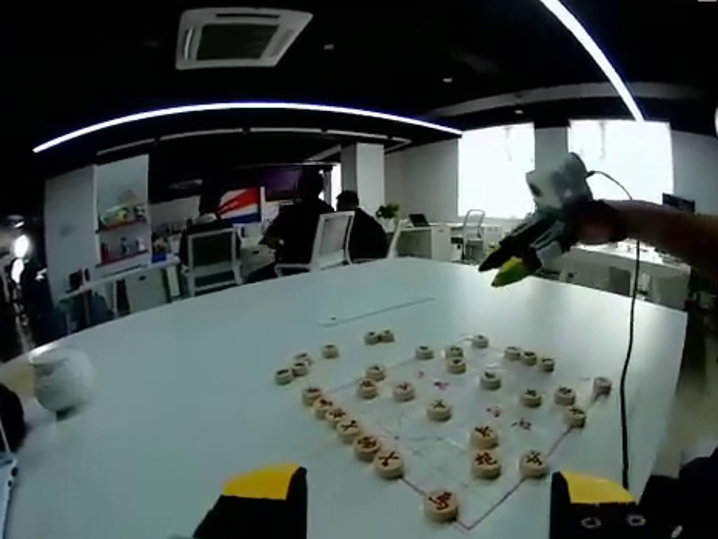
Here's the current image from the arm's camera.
The camera sees the chessboard at (435, 444) at a depth of 0.27 meters.
Between point (271, 318) and point (449, 184), the greater distance from the camera belongs to point (449, 184).
The camera sees point (643, 151) at a depth of 2.85 meters.
Measured from the camera, point (489, 239) is 4.44 meters away.
In the real scene, point (489, 239) and the chessboard at (435, 444) are separated by 4.59 meters, point to point.
Of the two, point (165, 362) and point (402, 270), the farther is point (402, 270).
Judging by eye, point (578, 110) is 3.46 meters from the camera.
Measured in 3D, the distance from point (402, 270) to point (165, 362) is 0.84 meters.
